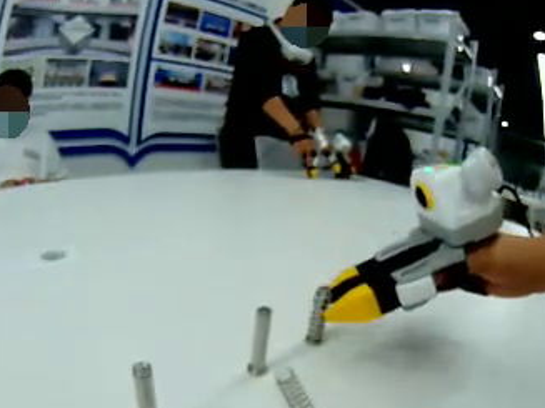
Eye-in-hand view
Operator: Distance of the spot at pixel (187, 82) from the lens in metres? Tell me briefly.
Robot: Close to 2.40 m.
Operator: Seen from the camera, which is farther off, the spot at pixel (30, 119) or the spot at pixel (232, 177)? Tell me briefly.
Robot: My answer is the spot at pixel (30, 119).
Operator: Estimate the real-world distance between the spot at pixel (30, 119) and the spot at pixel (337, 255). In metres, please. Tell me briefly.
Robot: 2.00 m or so.
